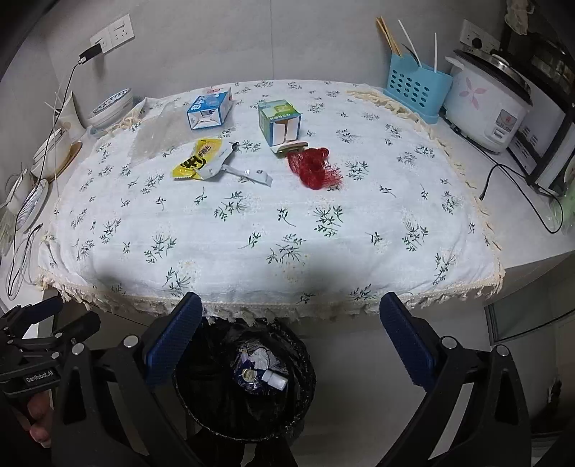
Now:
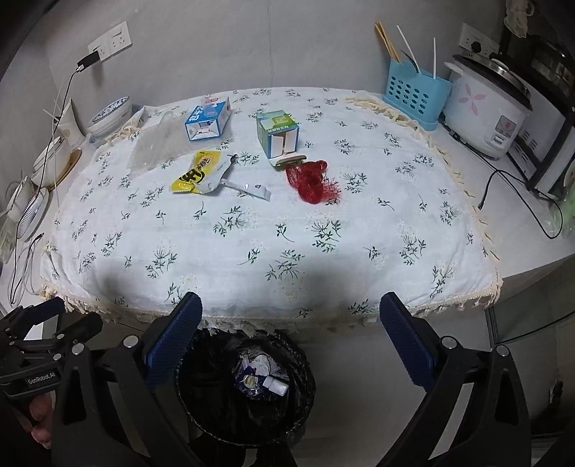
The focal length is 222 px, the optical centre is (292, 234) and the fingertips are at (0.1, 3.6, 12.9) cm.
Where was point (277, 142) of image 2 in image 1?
[279, 130]
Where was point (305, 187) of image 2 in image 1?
[307, 173]
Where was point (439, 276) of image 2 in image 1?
[442, 263]
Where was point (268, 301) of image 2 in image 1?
[269, 285]
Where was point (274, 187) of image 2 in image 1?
[276, 173]
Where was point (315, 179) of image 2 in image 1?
[317, 165]
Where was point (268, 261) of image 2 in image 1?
[269, 245]
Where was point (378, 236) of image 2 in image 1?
[381, 222]
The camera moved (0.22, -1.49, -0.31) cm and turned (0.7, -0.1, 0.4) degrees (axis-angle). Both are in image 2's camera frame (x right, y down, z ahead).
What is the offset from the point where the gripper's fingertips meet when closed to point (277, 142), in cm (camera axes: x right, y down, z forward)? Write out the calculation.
In image 1: (279, 130)
Lens distortion: small
Without the rotation = (279, 130) rotated by (-0.7, 0.1, -0.4) degrees = (279, 133)
Disparity in y = 133 − 142 = -9 px, too small to triangulate
Depth ≈ 31.3 cm
Right of the camera ≈ -2.3 cm
Down from the camera ≈ -13.8 cm
From the fingertips = (right, down, depth) − fingertips = (-2.3, -13.8, 31.3) − (0.1, 3.6, 12.9) = (-2.4, -17.4, 18.4) cm
Would the fingertips close on that exact spot? no
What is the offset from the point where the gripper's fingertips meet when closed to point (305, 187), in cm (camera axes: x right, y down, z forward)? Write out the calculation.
In image 1: (307, 173)
Lens distortion: too large to triangulate
Depth ≈ 28.0 cm
Right of the camera = (x − centre x) × depth ÷ focal length = (305 − 292) × 28.0 ÷ 222 = 1.6 cm
Down from the camera = (y − centre y) × depth ÷ focal length = (187 − 234) × 28.0 ÷ 222 = -5.9 cm
From the fingertips = (right, down, depth) − fingertips = (1.6, -5.9, 28.0) − (0.1, 3.6, 12.9) = (1.5, -9.5, 15.1) cm
Would the fingertips close on that exact spot? no
